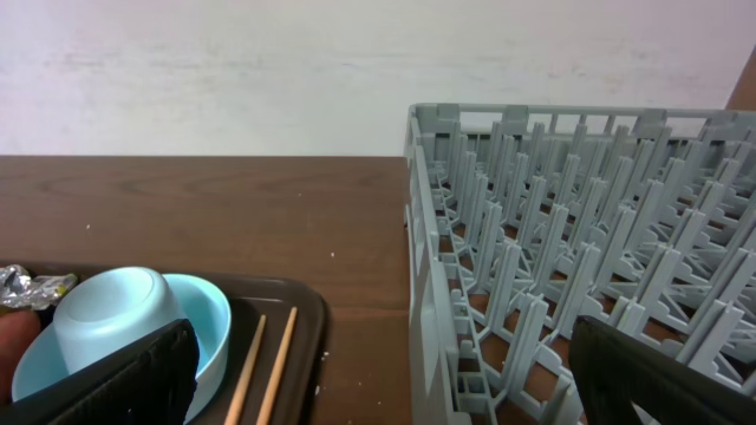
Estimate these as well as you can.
The white cup, when compared with the black tray at [258, 295] in the photo, sits on the left.
In distance from the camera, the black tray at [258, 295] compared with the white cup is farther.
